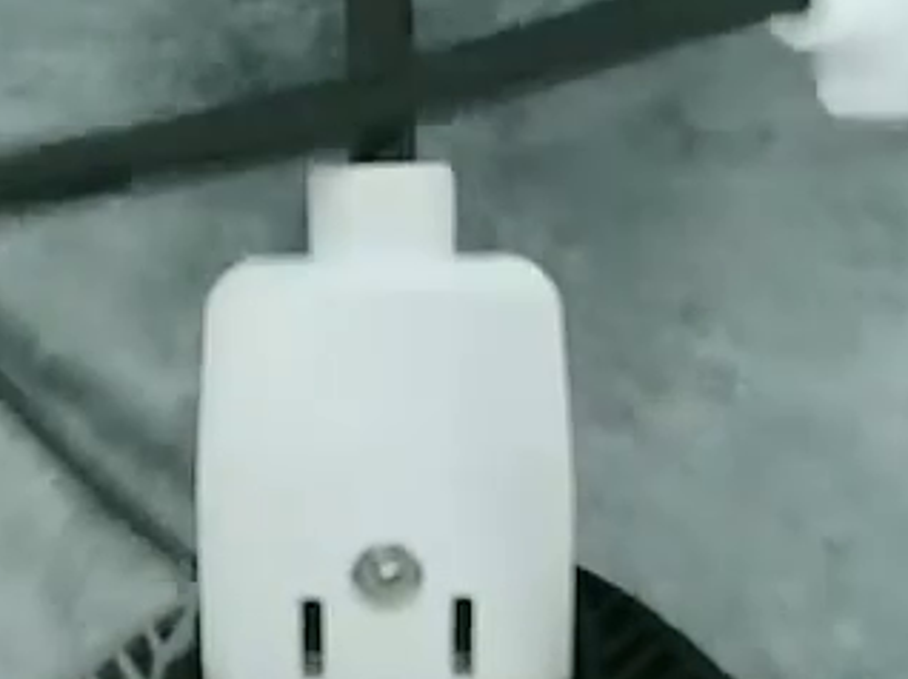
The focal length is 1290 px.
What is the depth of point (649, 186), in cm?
15.3
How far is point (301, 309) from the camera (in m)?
0.107
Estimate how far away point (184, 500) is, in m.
0.161
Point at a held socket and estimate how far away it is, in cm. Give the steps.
Position in the image: (384, 457)
Edges: (198, 517), (572, 509)
Size in the image = √((572 − 198)² + (517 − 509)²) = 374 px
Physical size ≈ 3.1 cm
Depth = focal length × physical size / size in the image = 1290 × 3.1 / 374 = 10.7 cm
